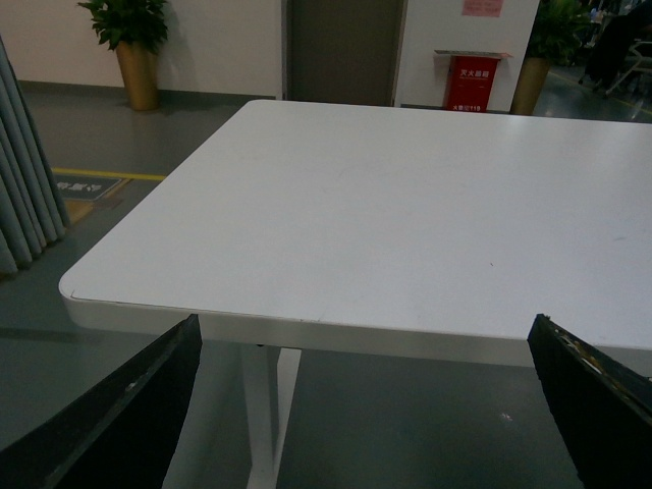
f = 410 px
**Which object lies further away from the lens, the spot at (267, 429) or the spot at (306, 246)?**
The spot at (267, 429).

**So how far away from us is the spot at (261, 213) in this picture? [mm]**
Around 390 mm.

**how far away is the spot at (261, 213) from the spot at (550, 396)
[mm]**
Around 326 mm.

**Which is nearer to the camera, would you say: the spot at (550, 396) or the spot at (296, 150)?**
The spot at (550, 396).

**I want to know how far the spot at (204, 283) is from the camera. [mm]**
Around 290 mm.

**What distance is the spot at (260, 306) from the camera at? [mm]**
Around 271 mm.

**Checking: how far is the spot at (260, 306) from the spot at (296, 150)? [mm]**
Around 328 mm.

